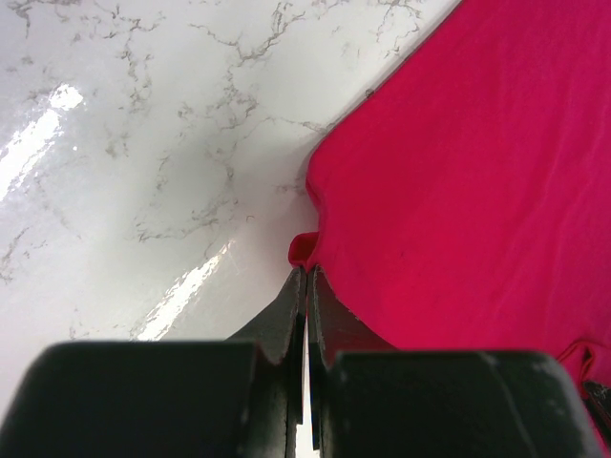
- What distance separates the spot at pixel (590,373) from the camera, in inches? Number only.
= 15.2
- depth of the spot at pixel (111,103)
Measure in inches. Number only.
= 6.0
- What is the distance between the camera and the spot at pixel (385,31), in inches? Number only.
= 7.8
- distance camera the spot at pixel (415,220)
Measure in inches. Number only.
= 9.4
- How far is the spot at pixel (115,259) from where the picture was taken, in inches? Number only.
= 6.5
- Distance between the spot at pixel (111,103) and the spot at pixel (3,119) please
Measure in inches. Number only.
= 1.5
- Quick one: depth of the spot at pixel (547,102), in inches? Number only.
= 10.4
